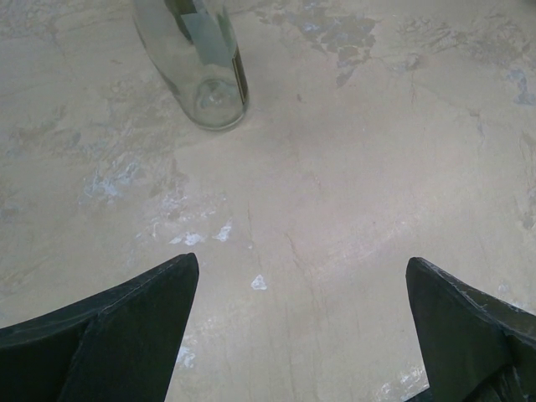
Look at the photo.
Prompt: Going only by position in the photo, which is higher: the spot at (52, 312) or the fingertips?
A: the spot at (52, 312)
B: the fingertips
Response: B: the fingertips

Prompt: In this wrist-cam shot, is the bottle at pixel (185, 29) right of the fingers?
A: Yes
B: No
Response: B: No

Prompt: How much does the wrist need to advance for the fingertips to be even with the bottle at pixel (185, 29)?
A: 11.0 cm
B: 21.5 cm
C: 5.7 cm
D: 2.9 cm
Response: B: 21.5 cm

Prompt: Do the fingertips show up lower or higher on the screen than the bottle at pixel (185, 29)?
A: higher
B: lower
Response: B: lower

